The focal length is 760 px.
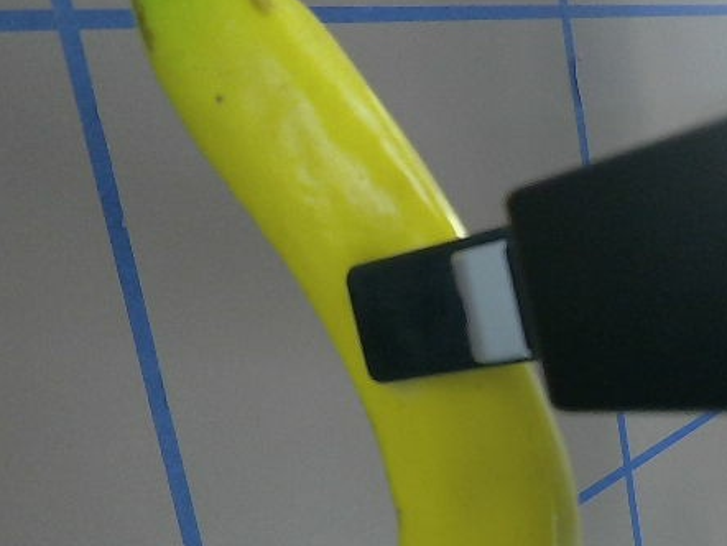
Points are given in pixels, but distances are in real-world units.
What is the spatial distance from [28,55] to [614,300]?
1.235 ft

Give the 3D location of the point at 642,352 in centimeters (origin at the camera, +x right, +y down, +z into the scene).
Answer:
(2.9, 0.8, 7.8)

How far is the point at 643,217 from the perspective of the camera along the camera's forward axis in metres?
0.08

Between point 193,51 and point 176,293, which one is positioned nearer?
point 193,51

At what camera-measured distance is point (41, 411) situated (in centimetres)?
38.6

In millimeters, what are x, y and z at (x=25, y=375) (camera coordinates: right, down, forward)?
(-164, 50, 382)

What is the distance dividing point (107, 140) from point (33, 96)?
0.04 m

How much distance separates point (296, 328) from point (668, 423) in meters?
0.42

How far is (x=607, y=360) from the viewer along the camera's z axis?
0.08 m

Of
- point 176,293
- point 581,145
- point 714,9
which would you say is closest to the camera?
point 176,293

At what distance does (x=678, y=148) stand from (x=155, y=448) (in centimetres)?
38.9

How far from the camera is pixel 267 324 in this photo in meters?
0.46

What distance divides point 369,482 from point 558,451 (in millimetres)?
383

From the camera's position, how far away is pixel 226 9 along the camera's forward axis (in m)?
0.15

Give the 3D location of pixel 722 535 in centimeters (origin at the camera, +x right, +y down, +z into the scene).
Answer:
(37.6, 27.5, 76.3)

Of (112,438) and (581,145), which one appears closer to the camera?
(112,438)

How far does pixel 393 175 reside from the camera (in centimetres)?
14.1

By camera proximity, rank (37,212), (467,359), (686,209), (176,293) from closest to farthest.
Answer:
(686,209) < (467,359) < (37,212) < (176,293)

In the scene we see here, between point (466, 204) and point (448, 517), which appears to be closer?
point (448, 517)

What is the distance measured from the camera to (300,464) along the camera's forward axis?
0.47 metres

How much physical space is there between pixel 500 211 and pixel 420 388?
18.08 inches

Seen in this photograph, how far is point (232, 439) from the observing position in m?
0.44

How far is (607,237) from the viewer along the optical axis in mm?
79
